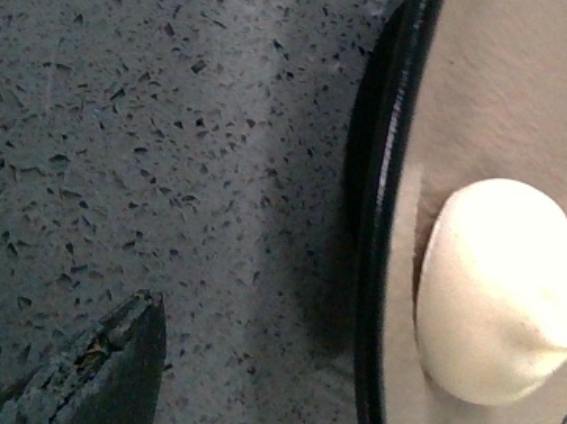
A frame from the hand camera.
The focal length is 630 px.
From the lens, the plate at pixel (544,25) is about eight inches away.
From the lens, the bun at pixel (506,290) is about five inches away.
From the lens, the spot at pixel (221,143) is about five inches away.
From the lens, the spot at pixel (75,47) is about four inches away.
